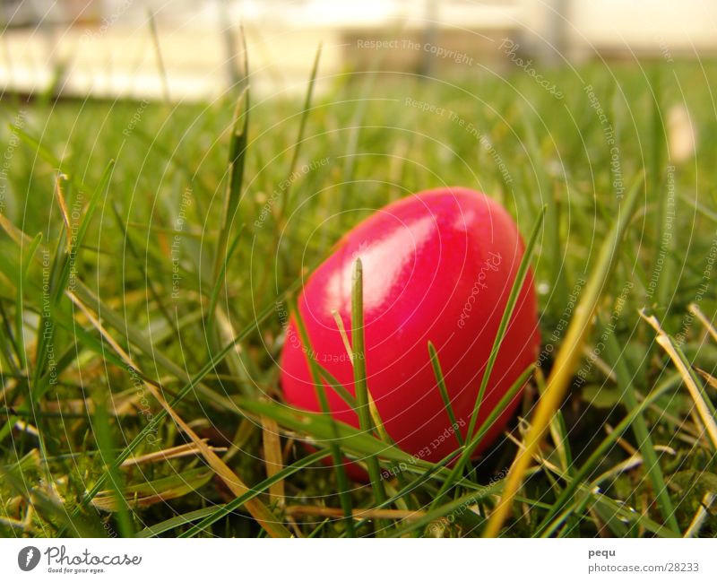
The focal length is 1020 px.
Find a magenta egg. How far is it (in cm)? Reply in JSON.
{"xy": [415, 308], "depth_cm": 17.7}
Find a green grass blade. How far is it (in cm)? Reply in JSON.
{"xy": [567, 355], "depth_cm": 16.0}
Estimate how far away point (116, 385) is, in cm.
21.0
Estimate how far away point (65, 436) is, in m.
0.193
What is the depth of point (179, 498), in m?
0.184
